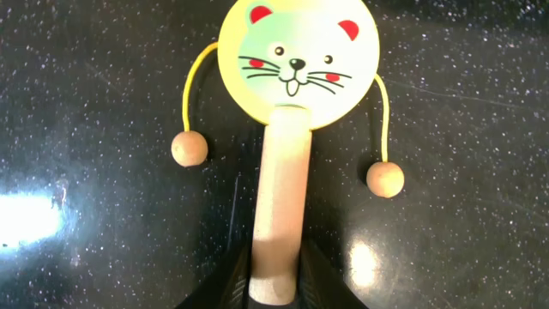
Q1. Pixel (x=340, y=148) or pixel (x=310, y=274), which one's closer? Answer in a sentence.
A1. Pixel (x=310, y=274) is closer.

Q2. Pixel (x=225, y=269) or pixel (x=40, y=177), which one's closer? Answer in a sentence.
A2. Pixel (x=225, y=269) is closer.

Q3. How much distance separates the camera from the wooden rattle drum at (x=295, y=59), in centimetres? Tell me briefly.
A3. Close to 8.1 centimetres.

